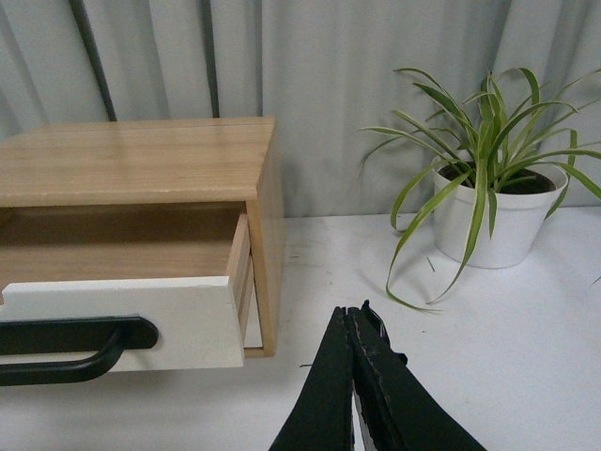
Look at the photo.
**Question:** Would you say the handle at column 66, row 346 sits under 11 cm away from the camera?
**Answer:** no

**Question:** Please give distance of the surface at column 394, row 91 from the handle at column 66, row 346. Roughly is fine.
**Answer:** about 54 cm

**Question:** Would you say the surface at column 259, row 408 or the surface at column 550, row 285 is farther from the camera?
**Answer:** the surface at column 550, row 285

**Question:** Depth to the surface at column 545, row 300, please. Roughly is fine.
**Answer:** about 50 cm

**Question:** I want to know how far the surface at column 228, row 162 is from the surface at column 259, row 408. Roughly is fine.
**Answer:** about 25 cm

